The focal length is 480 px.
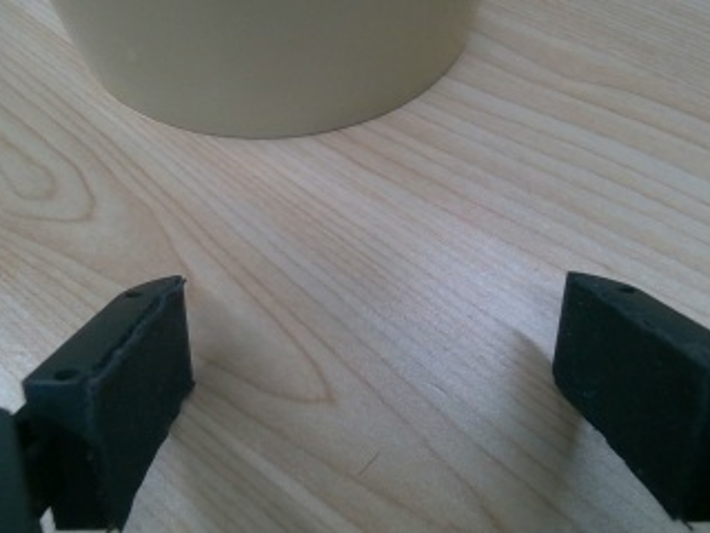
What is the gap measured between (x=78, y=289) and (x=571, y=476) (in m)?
0.112

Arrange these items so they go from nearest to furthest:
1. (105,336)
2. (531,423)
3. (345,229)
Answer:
(105,336)
(531,423)
(345,229)

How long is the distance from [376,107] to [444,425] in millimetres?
85

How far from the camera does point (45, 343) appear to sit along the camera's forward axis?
0.102m

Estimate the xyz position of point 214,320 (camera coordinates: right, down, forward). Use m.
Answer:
(-0.031, 0.012, 0.106)

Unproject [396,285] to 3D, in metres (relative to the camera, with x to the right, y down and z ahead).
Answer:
(0.009, 0.004, 0.112)

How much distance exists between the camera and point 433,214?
123mm

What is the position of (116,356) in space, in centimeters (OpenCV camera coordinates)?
(-3.0, 1.1, 5.9)

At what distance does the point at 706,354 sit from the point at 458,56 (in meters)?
0.115

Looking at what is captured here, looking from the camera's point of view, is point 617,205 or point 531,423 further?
point 617,205

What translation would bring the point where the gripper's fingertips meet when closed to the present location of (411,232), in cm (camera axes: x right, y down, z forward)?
(1.0, -1.5, 0.7)

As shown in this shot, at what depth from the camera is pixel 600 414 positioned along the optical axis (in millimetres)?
80

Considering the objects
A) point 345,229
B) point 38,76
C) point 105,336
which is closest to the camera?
point 105,336

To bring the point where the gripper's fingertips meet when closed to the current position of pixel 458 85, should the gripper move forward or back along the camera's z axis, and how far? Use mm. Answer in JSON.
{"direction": "forward", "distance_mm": 33}

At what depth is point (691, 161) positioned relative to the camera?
0.134 m

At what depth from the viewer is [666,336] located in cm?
6.8

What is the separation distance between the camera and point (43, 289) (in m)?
0.108

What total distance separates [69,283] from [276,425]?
5.9cm

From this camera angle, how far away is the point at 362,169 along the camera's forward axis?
12.9 centimetres

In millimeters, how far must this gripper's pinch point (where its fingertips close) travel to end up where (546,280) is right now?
41

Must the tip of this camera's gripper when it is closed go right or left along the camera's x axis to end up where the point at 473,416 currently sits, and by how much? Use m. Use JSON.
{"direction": "right", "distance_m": 0.021}

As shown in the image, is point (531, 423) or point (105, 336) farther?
point (531, 423)

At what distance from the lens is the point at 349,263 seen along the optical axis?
115 mm

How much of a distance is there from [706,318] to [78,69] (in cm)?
18.3

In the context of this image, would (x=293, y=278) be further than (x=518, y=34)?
No

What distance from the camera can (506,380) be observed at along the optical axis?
102 mm

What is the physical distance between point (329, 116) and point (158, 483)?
9.6cm
